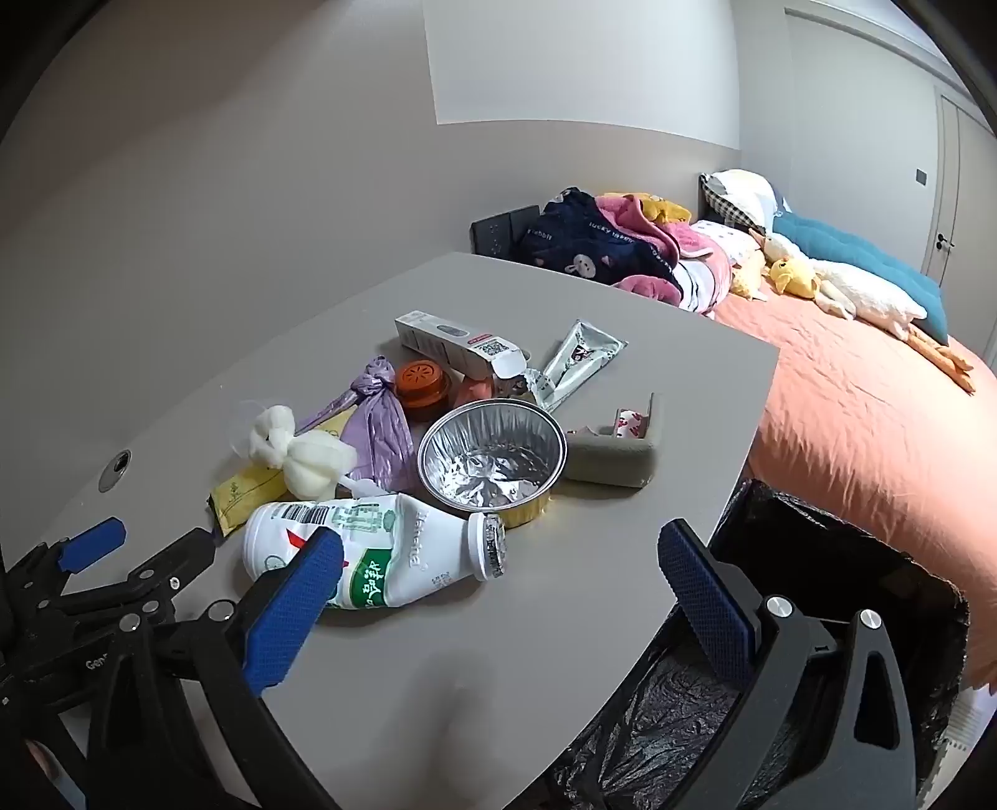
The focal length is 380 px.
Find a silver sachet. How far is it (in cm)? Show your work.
Location: (579, 359)
Edges: (556, 352), (588, 379)
Apparent size = sqrt((588 - 556)**2 + (379 - 352)**2) = 42 px
Physical size ~ 3.4 cm
Distance = focal length * physical size / apparent size = 380 * 3.4 / 42 = 30.8 cm
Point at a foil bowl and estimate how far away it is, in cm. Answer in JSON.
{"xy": [492, 458], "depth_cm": 24.2}
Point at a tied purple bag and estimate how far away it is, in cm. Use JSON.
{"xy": [380, 424], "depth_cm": 25.3}
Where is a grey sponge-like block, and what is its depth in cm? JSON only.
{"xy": [614, 465], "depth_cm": 20.8}
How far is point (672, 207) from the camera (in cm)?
76.3
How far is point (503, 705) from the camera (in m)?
0.14
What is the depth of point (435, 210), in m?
0.52
